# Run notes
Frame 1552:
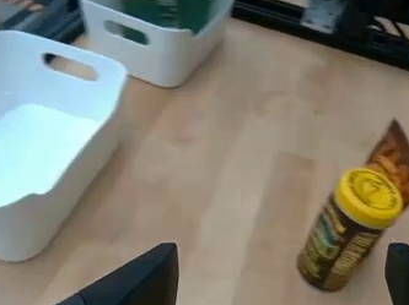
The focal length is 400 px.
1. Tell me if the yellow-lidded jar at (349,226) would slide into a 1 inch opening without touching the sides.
nope
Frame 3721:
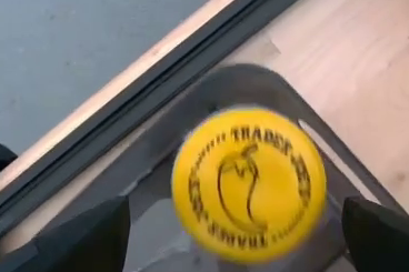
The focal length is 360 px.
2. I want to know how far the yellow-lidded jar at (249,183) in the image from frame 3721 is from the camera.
4.3 inches
